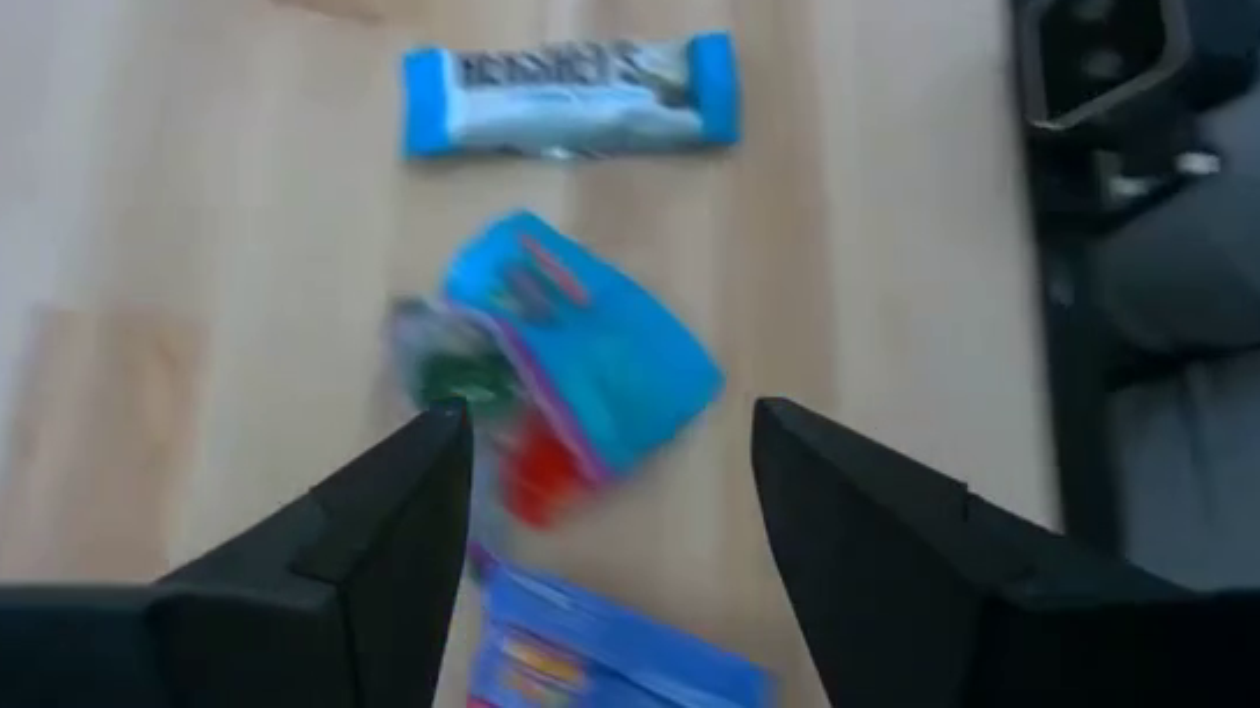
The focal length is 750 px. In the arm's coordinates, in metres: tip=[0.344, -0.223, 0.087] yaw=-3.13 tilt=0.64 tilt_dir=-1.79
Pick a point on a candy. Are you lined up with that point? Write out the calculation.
Candy: at (576, 356)
Going straight down, the gripper lands at: (538, 460)
Offset right in the picture ≈ 0.009 m
Offset up in the picture ≈ 0.025 m
Picture right, in the arm's axes = (cos(yaw), sin(yaw)) = (cos(-3.13), sin(-3.13)) = (-1.000, -0.012)
Picture up, in the arm's axes = (-sin(yaw), cos(yaw)) = (0.012, -1.000)
Move = offset right × picture right + offset up × picture up = 0.009 × (-1.000, -0.012) + 0.025 × (0.012, -1.000) = (-0.009, -0.025) m
Target = tip + move = (0.344, -0.223) + (-0.009, -0.025) = (0.335, -0.248) m
Length of the move = √((-0.009)² + (-0.025)²) = 0.027 m
Lined up (within 0.02 m)? 0.027 ≥ 0.02, so no
